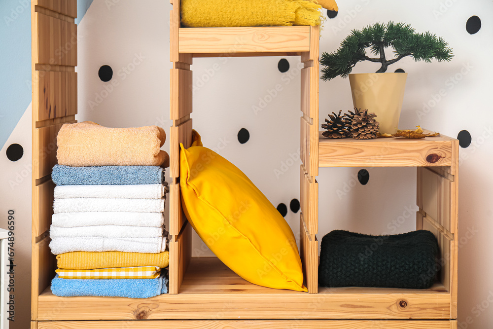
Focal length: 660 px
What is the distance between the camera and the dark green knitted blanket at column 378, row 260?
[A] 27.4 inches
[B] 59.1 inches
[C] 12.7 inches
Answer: [B] 59.1 inches
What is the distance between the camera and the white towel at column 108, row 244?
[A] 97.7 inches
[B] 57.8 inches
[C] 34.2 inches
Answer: [B] 57.8 inches
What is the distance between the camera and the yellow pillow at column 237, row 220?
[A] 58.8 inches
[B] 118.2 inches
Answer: [A] 58.8 inches
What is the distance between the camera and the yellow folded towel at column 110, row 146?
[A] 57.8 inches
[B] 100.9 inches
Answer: [A] 57.8 inches
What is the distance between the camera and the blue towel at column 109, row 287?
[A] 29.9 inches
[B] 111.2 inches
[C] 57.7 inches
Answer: [C] 57.7 inches
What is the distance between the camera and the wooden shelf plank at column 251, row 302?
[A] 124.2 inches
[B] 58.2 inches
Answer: [B] 58.2 inches
